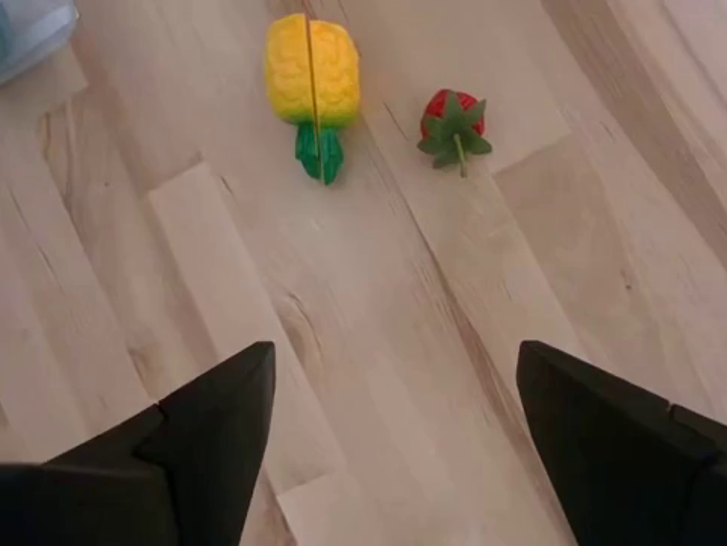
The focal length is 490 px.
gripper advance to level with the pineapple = 158 mm
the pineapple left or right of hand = Left
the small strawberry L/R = Right
